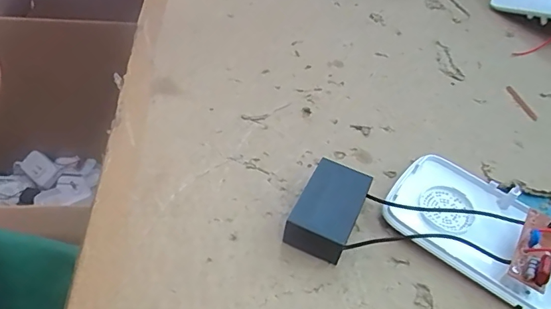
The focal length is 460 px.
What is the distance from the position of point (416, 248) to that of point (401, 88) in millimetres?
134

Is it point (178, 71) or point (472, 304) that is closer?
point (472, 304)

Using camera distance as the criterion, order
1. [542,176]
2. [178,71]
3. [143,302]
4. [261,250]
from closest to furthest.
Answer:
1. [143,302]
2. [261,250]
3. [542,176]
4. [178,71]

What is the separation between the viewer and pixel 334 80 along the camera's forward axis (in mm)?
322

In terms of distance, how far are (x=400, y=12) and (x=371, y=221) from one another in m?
0.222

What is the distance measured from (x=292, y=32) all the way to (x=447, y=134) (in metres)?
0.143

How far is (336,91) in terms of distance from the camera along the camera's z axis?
0.314 m

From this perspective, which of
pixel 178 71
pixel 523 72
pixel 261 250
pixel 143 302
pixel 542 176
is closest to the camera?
pixel 143 302

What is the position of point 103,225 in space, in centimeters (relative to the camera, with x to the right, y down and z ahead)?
(-8.3, 3.5, 22.4)

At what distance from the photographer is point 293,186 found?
0.253m

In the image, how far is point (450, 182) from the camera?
252mm

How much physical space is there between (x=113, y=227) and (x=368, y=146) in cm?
15.2

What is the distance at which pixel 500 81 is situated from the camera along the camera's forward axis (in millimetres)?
336

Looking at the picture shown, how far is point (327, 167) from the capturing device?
0.803 ft

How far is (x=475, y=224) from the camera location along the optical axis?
0.235 meters

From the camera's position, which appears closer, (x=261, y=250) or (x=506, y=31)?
(x=261, y=250)

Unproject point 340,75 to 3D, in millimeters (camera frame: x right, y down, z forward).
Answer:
(45, -56, 324)

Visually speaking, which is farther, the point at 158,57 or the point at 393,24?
the point at 393,24

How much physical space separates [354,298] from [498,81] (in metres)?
0.215

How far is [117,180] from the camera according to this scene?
243 mm

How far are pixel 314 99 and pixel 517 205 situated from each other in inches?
5.33

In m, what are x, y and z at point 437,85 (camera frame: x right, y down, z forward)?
(0.116, -0.049, 0.329)

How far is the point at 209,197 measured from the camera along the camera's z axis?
0.242 m
